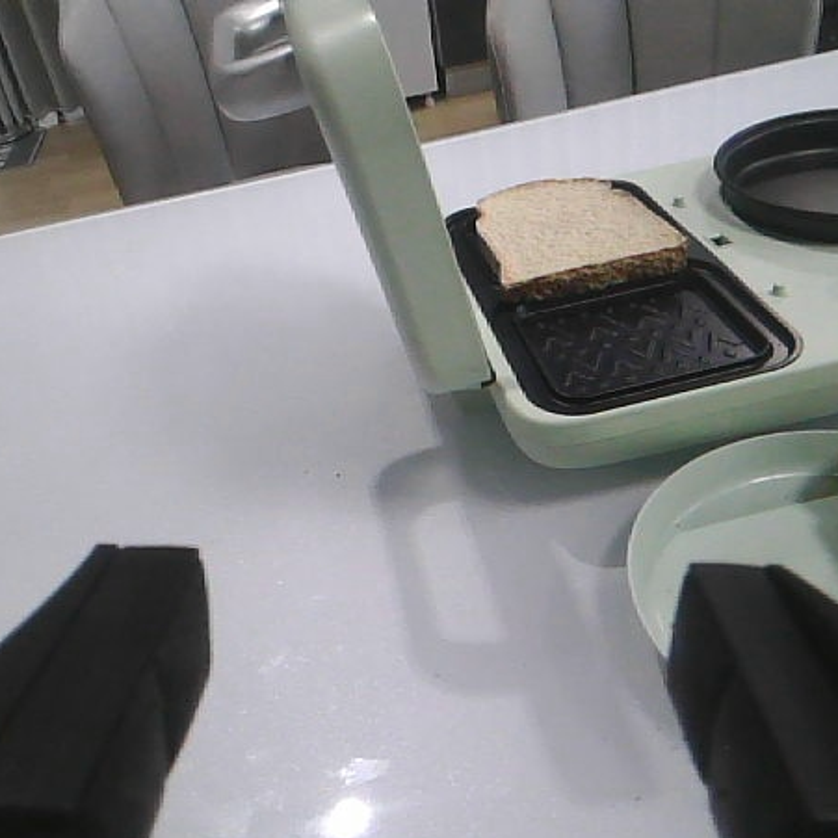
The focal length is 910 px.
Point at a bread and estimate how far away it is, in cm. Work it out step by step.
Location: (558, 236)
Endpoints: (486, 249), (662, 218)
Size in the image = √((662 − 486)² + (249 − 218)²) = 179 px
True size ≈ 10.5 cm
Distance = focal length × true size / size in the image = 910 × 10.5 / 179 = 53.4 cm
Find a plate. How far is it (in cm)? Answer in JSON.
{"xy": [760, 500], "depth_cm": 43.4}
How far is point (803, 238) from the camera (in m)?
0.520
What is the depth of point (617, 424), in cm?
42.4
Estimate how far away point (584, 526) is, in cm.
44.4
